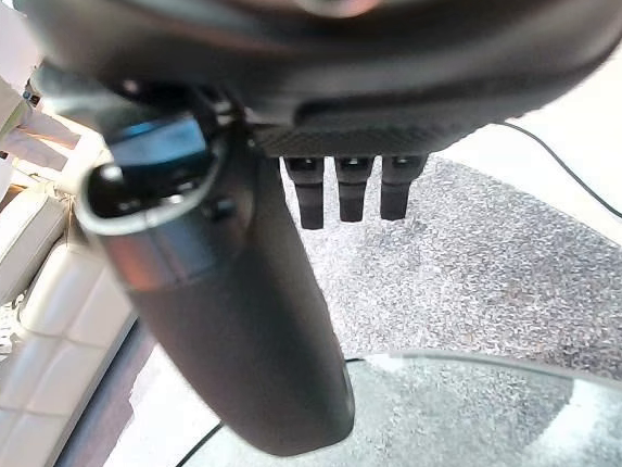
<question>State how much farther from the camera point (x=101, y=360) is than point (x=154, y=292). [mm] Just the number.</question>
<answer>819</answer>
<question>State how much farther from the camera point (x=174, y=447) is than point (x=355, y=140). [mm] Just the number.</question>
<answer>572</answer>
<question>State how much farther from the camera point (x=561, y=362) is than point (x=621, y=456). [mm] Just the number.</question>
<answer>171</answer>
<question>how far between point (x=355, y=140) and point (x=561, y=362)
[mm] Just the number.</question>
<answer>362</answer>
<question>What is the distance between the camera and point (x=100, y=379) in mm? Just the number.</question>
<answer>891</answer>
